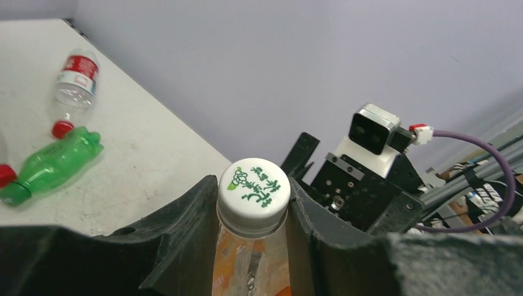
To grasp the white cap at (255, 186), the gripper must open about 1in.
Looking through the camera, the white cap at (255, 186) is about 4in away.
